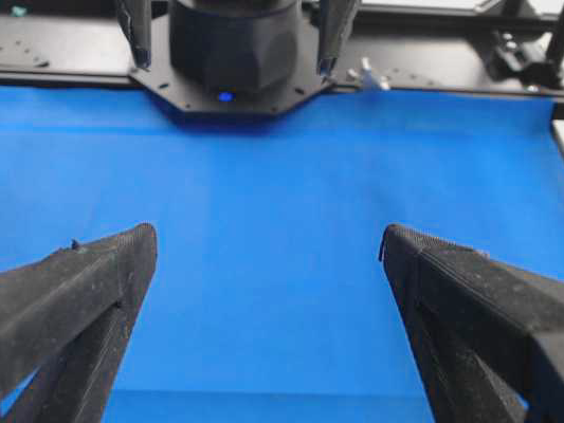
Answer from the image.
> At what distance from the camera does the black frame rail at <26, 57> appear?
~62.9 cm
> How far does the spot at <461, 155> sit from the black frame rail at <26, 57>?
~41.0 cm
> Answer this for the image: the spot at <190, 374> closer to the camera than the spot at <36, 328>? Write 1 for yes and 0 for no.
0
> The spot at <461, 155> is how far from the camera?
~58.4 cm
